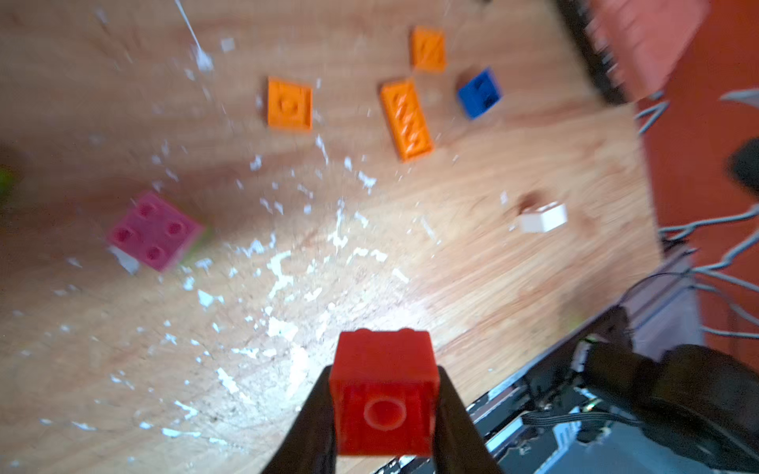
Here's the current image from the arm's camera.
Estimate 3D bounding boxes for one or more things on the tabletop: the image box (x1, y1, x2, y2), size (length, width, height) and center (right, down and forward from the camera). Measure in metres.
- blue toy brick: [458, 68, 501, 119]; [0.032, 0.032, 0.025]; [0.099, -0.134, 0.267] m

